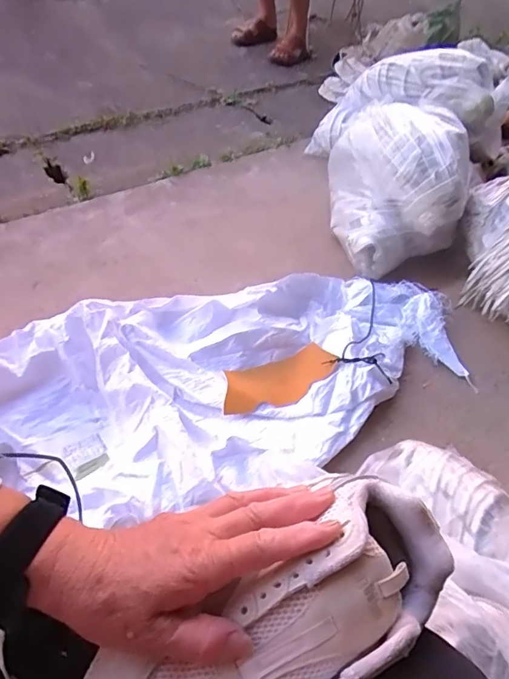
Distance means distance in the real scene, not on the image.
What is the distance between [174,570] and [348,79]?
2.12 m

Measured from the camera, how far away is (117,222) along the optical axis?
49.81 inches

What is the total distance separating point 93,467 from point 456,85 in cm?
134.1

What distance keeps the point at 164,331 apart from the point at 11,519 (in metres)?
0.76

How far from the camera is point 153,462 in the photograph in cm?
78.4

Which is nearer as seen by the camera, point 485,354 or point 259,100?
point 485,354

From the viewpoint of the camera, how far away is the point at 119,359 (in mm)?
871

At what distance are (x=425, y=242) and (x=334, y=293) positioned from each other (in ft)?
0.86

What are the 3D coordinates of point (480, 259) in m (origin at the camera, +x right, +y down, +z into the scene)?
(0.518, -0.183, 1.072)

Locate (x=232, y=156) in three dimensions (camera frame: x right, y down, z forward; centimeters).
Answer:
(-7.4, -60.9, 155.7)

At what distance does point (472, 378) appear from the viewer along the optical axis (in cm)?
98.4

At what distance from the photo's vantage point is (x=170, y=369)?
0.89 m

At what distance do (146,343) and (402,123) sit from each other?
2.770 ft

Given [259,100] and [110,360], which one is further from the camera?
[259,100]

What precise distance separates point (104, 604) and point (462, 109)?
144.6 cm

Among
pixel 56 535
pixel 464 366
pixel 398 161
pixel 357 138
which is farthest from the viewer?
pixel 357 138

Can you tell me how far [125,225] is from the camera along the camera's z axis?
1.27 m

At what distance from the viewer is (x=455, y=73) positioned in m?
1.33

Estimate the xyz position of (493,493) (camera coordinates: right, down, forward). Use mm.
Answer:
(343, 220, 669)

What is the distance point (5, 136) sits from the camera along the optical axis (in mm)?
1514

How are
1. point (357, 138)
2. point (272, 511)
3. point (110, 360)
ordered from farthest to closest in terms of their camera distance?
1. point (357, 138)
2. point (110, 360)
3. point (272, 511)

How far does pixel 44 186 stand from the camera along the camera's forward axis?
1.41 meters

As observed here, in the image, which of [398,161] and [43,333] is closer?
[43,333]
